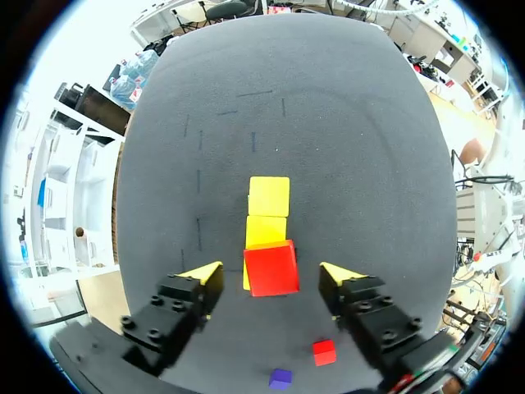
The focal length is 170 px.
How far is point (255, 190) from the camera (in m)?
0.13
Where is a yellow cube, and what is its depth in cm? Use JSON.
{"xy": [268, 200], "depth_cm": 13.1}
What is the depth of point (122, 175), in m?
0.26
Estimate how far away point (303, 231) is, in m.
0.21
